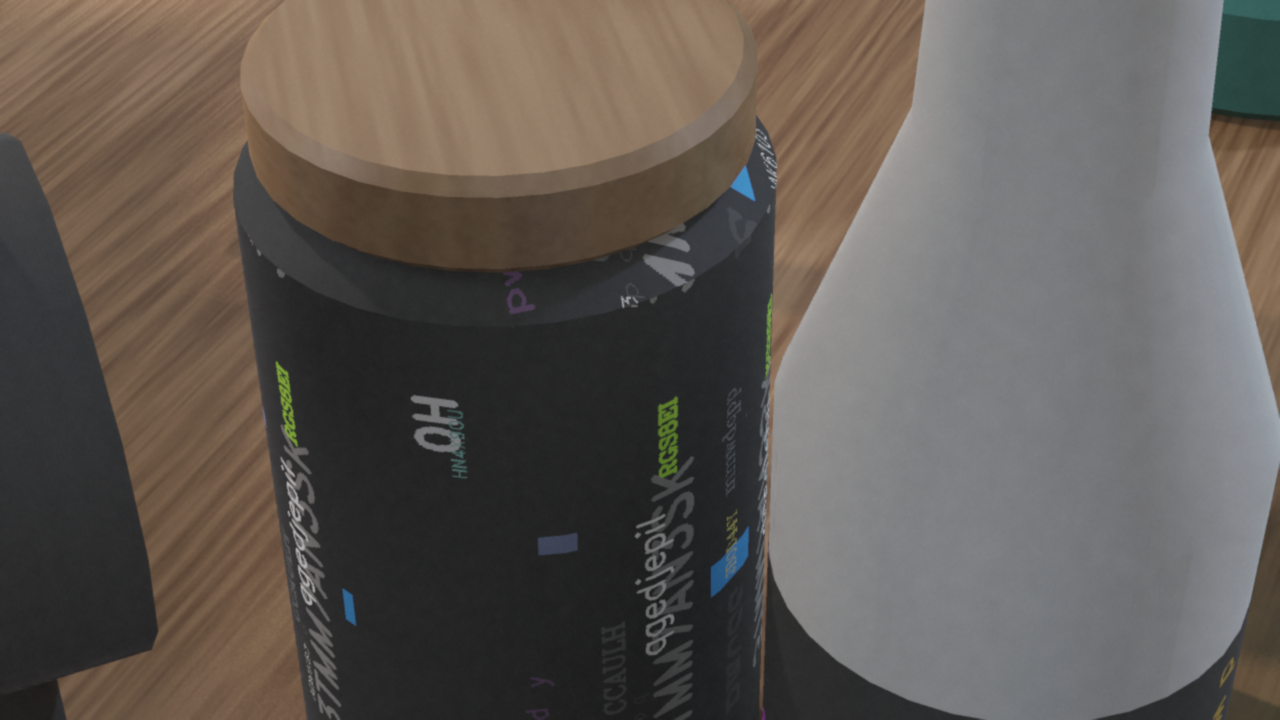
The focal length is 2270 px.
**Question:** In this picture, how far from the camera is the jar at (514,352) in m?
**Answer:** approx. 0.298 m

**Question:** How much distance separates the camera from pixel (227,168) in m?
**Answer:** approx. 0.569 m

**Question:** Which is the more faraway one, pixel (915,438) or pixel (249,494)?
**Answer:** pixel (249,494)

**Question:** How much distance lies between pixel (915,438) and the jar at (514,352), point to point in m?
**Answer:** approx. 0.069 m

